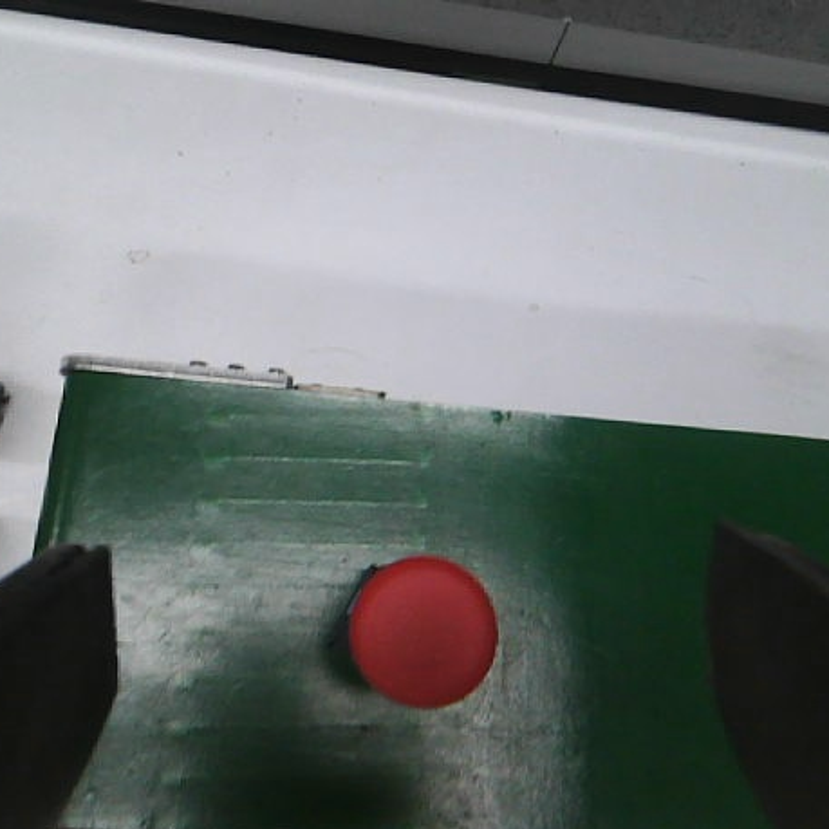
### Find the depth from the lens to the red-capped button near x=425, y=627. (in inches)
Close to 9.0 in.

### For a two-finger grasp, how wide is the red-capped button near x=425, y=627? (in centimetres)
3.9 cm wide.

